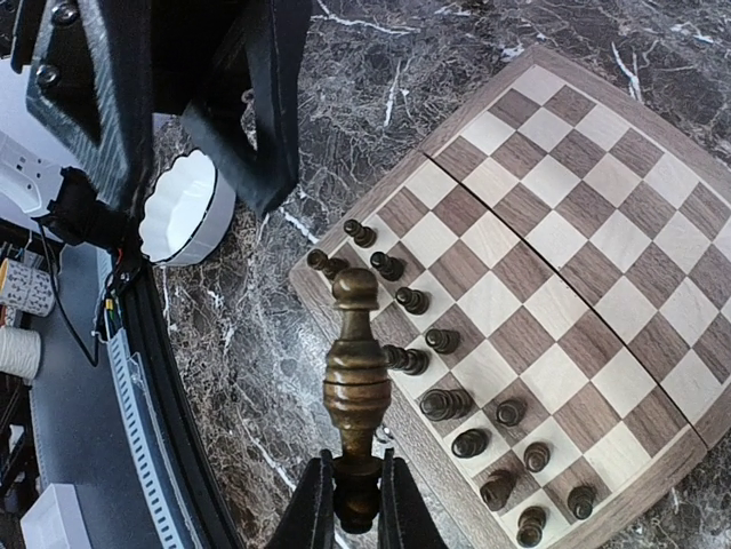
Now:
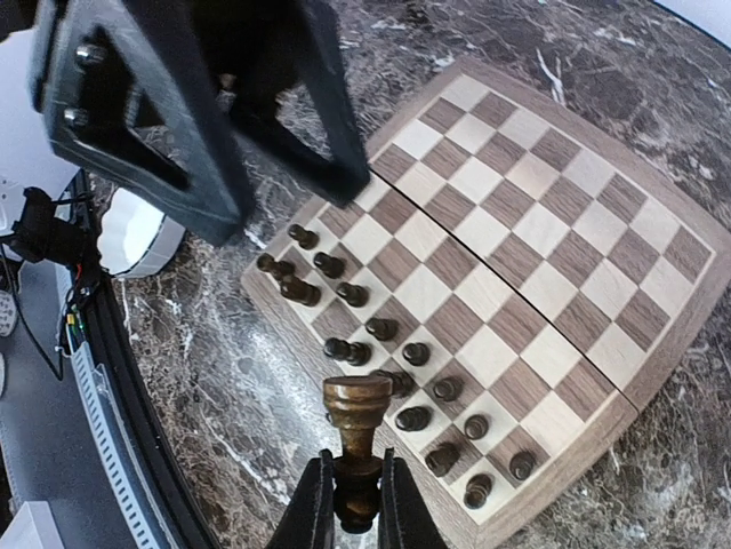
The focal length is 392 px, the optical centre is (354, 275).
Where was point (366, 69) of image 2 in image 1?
[429, 56]
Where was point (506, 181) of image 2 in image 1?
[584, 184]
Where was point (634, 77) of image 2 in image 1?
[714, 78]
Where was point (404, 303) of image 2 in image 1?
[469, 313]
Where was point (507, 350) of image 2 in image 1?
[578, 373]
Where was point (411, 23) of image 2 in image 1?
[477, 10]
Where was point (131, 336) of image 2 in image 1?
[170, 327]
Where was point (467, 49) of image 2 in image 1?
[538, 39]
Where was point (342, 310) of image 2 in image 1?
[398, 316]
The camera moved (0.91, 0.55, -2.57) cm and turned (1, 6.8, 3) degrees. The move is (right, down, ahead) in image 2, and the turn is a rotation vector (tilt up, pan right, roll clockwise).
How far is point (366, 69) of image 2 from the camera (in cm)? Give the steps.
In image 1: (429, 56)
Lens distortion: too large to triangulate
Estimated depth ≈ 38.0 cm
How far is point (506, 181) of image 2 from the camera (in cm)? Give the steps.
In image 1: (584, 184)
Lens distortion: too large to triangulate
Estimated depth ≈ 26.2 cm
